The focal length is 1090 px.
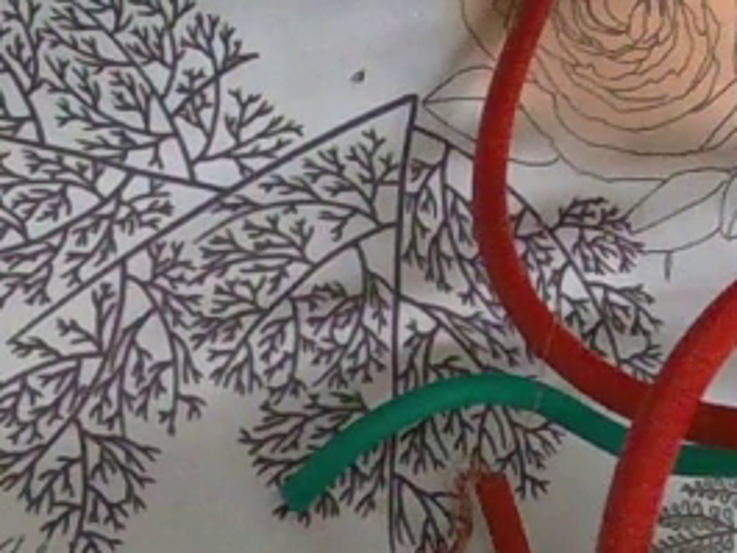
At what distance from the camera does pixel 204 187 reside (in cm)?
11.0

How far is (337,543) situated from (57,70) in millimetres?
55

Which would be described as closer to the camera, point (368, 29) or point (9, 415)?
point (9, 415)

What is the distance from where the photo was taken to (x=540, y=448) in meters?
0.11

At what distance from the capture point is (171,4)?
11.4cm

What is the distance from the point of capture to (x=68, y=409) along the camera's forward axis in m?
0.10

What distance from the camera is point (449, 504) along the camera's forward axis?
0.11 metres

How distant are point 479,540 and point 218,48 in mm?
57

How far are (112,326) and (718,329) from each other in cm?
5.4

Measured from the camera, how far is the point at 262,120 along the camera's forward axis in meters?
0.11

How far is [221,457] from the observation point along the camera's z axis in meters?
0.10

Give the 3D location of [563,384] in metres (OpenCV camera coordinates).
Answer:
(0.020, 0.011, 0.114)

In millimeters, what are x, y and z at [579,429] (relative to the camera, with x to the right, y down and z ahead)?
(21, 15, 112)

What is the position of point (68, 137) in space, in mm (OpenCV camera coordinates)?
(-30, -14, 107)

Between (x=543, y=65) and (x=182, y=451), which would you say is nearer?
(x=182, y=451)

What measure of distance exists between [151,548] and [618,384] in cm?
4.6

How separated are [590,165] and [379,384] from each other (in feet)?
0.11

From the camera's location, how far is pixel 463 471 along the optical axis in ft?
0.36

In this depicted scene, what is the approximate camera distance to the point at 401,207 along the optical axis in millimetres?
115

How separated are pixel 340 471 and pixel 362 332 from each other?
1.4cm
